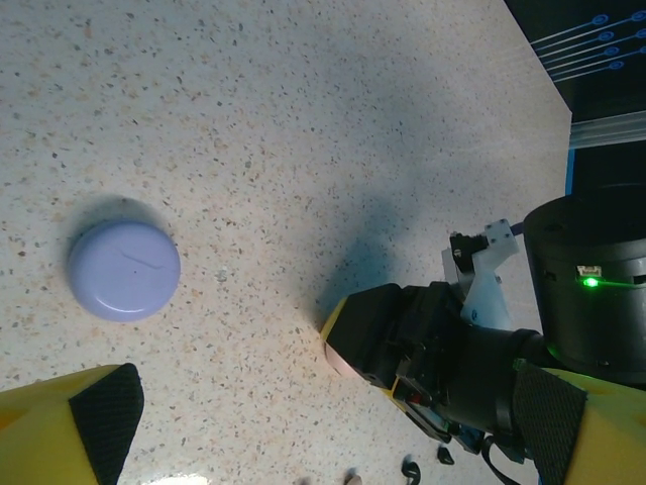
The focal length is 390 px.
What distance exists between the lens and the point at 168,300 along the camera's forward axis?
0.20 metres

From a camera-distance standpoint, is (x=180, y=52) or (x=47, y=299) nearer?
(x=47, y=299)

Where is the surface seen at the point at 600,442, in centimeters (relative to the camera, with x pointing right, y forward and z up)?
(4.7, 6.6, -3.4)

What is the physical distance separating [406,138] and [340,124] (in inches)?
3.44

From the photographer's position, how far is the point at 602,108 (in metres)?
0.70

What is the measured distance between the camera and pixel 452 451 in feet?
1.42

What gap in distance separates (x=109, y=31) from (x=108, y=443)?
19.0 cm

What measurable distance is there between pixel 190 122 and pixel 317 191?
0.10 m

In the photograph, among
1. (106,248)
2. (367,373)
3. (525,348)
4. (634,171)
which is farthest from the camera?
(634,171)

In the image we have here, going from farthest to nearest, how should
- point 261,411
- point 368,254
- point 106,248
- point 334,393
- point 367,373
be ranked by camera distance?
point 368,254, point 334,393, point 261,411, point 367,373, point 106,248

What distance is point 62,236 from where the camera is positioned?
17.8cm

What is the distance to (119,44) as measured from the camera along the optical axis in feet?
0.64

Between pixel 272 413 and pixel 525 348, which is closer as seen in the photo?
pixel 525 348

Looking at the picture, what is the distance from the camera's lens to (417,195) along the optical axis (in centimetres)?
37.8

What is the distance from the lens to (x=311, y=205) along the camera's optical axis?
0.933 ft

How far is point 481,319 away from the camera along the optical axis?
0.795 feet

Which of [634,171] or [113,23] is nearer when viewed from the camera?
[113,23]

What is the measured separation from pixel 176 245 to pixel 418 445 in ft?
1.04

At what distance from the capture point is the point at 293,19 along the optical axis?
26.9 centimetres

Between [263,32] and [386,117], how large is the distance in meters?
0.13

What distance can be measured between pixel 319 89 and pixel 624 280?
0.23m

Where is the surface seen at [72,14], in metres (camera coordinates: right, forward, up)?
(-0.116, 0.180, 0.105)

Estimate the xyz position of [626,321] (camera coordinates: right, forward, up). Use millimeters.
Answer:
(107, 137, -28)
